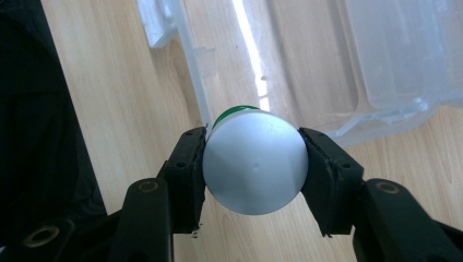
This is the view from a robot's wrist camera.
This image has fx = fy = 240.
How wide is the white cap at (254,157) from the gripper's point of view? 38 mm
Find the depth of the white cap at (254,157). 83 mm
